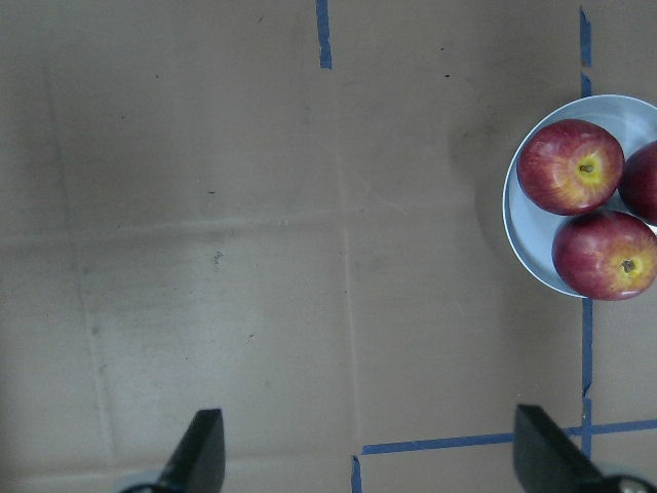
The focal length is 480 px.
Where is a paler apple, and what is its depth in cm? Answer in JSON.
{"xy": [571, 161], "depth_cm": 37.0}
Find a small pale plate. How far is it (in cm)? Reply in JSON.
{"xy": [628, 118], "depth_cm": 42.7}
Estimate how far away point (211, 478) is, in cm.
13.3
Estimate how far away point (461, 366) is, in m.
0.466
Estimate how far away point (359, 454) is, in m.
0.478
